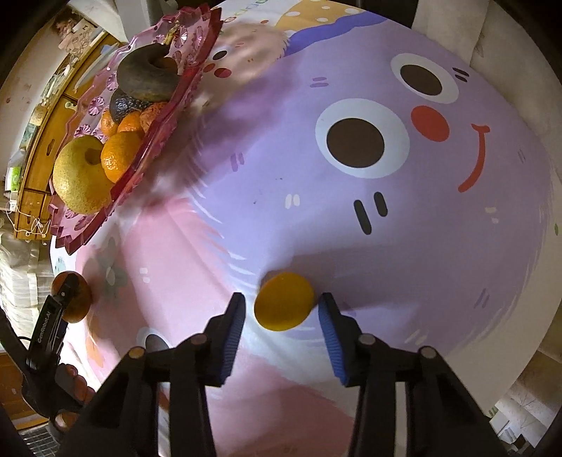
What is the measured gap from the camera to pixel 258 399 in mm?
139

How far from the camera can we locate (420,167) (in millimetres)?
119

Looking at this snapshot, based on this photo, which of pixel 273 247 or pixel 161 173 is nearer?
pixel 273 247

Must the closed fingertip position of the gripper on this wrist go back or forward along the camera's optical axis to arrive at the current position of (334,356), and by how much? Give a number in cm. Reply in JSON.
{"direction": "back", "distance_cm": 4.9}

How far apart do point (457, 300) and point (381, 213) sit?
0.085m

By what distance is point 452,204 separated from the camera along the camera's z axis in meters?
0.112

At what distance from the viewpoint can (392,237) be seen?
12.3 cm

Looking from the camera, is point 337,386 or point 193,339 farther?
point 337,386

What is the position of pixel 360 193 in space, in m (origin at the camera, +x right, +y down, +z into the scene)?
(0.050, -0.031, 0.129)

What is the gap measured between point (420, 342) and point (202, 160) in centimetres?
21.4

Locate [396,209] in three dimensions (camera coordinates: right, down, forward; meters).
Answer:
(0.073, -0.021, 0.122)

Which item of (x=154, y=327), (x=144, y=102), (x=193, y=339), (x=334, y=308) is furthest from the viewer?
(x=154, y=327)

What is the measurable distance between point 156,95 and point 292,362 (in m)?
0.218

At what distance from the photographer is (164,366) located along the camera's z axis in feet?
0.207

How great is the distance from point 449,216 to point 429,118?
0.077 meters

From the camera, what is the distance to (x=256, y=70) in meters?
0.152

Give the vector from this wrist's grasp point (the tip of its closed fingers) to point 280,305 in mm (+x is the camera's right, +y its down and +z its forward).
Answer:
(-2, -2, -15)

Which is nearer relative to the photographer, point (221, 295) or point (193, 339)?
point (193, 339)

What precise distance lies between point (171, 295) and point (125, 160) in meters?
0.113

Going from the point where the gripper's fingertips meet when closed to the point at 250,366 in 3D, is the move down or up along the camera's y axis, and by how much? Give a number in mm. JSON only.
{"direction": "down", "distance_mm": 57}

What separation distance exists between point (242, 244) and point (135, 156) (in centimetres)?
9.0

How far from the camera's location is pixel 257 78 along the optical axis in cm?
15.1

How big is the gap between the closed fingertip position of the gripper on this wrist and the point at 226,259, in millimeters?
51

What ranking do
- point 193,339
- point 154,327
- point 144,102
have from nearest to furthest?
point 193,339 → point 144,102 → point 154,327

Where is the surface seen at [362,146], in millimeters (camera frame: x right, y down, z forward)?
(55, -65, 129)

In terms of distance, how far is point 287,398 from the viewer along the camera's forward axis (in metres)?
0.134

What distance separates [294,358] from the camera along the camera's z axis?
5.28 inches
